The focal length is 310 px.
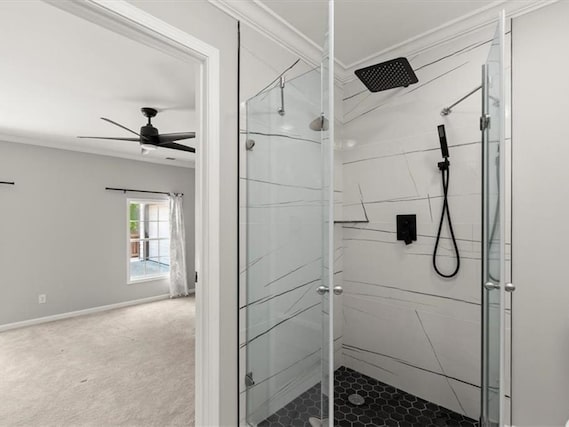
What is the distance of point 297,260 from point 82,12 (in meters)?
1.36

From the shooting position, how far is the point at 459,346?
2025 millimetres

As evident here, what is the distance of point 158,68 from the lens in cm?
237

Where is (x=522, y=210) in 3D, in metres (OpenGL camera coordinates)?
(1.32, 0.02, -1.76)

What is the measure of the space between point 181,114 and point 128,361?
102 inches

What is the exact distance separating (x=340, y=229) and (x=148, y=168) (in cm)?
410

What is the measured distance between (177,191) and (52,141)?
6.73ft

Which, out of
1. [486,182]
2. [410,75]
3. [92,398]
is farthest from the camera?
[92,398]

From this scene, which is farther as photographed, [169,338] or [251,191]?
[169,338]

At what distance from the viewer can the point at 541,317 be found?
67.1 inches

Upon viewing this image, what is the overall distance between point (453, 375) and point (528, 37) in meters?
2.05

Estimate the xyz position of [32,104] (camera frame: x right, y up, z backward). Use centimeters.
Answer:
(-248, 107, -305)

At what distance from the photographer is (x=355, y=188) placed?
8.32 feet

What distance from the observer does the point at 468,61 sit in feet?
6.52

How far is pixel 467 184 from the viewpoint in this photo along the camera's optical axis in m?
1.98

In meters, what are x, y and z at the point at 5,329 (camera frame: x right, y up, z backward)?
(-3.54, -1.47, -3.93)

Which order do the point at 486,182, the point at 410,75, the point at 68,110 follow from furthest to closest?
the point at 68,110 → the point at 410,75 → the point at 486,182

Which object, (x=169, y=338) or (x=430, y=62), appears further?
(x=169, y=338)

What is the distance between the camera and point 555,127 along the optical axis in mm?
1670

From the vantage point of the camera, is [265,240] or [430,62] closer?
[265,240]

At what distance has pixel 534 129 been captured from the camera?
5.67ft

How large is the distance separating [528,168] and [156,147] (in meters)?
3.06

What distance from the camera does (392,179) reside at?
2.32 meters
